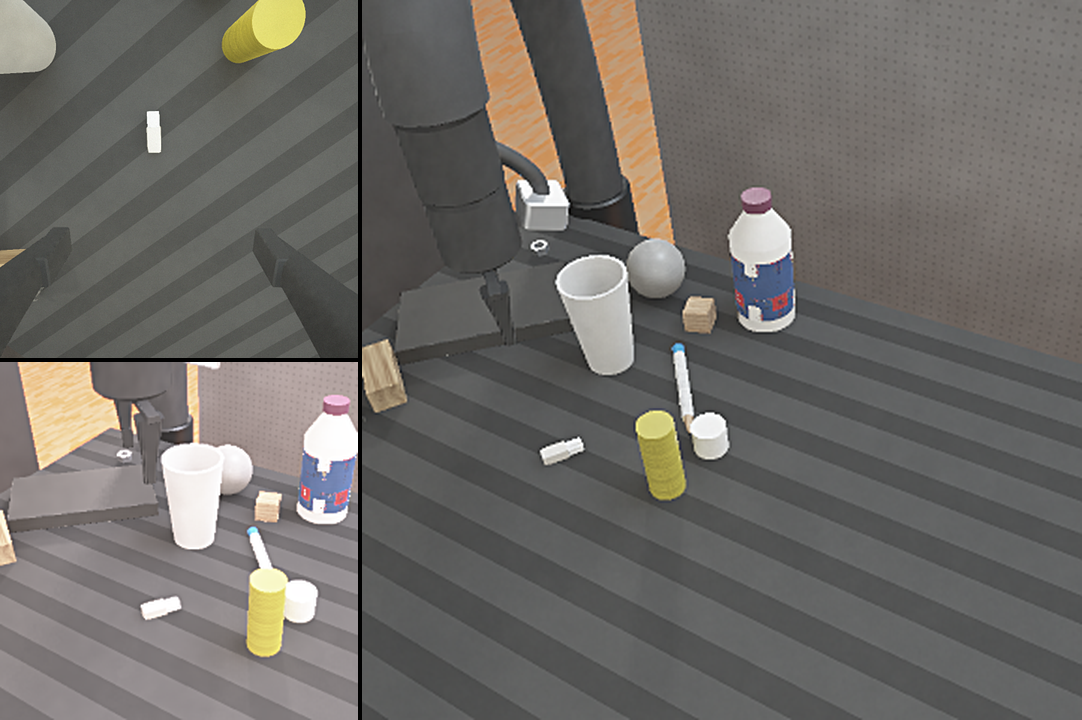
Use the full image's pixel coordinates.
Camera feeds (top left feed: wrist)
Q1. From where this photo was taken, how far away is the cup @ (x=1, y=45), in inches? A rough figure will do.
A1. 6 inches

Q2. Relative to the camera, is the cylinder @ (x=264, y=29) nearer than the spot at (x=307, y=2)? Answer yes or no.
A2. Yes

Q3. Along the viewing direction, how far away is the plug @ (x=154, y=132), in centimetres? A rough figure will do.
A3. 25 centimetres

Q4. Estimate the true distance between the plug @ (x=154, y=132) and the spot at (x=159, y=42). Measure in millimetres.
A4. 82 millimetres

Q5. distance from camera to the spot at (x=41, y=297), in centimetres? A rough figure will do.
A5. 32 centimetres

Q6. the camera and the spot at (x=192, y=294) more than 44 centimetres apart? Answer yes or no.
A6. No

